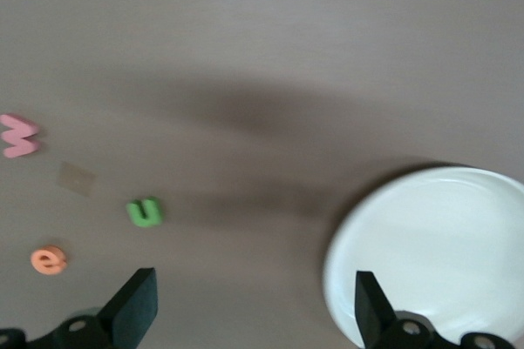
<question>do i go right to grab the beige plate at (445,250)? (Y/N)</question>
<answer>Y</answer>
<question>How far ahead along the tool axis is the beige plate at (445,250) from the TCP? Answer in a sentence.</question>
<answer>It's 13 centimeters.</answer>
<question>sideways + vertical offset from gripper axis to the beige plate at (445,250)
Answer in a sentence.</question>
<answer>The gripper should go 16 centimeters to the right and 4 centimeters down.</answer>
